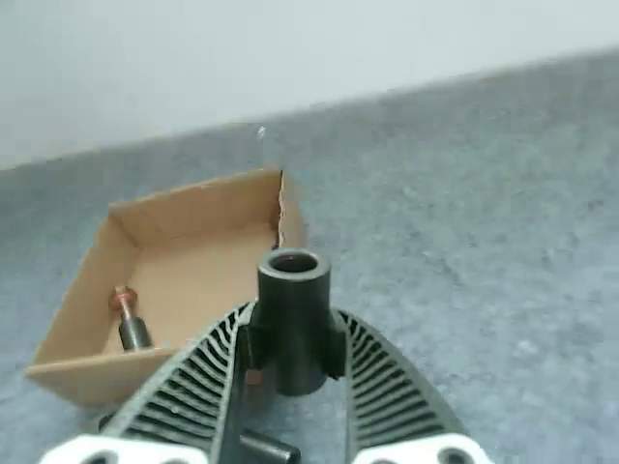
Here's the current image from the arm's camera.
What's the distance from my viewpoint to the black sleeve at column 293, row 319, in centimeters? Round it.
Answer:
11 centimeters.
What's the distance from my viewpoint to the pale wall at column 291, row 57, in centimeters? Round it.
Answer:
45 centimeters.
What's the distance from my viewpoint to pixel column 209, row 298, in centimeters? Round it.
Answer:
33 centimeters.
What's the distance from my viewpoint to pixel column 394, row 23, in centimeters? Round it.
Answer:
41 centimeters.
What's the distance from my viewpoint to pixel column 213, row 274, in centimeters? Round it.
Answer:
35 centimeters.
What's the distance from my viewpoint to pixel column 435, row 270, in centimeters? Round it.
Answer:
29 centimeters.
